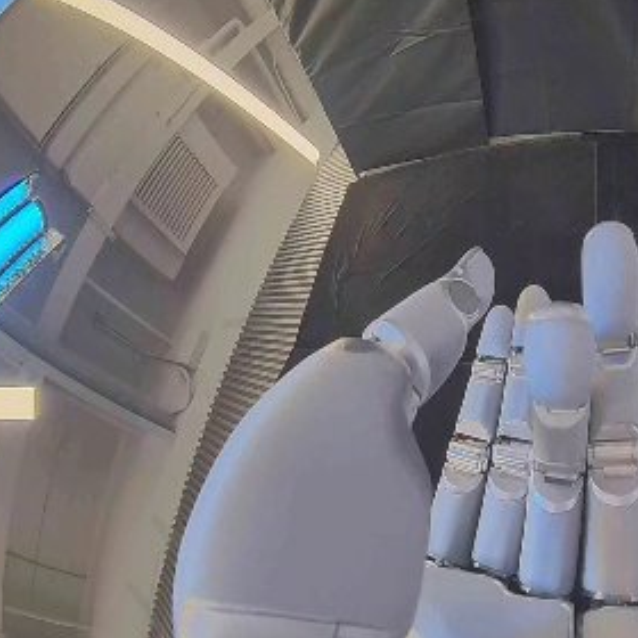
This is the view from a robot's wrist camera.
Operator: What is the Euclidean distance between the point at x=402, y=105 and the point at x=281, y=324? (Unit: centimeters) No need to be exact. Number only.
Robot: 94
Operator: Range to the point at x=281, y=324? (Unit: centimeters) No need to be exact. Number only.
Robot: 140
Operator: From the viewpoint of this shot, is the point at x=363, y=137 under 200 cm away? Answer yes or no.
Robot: yes
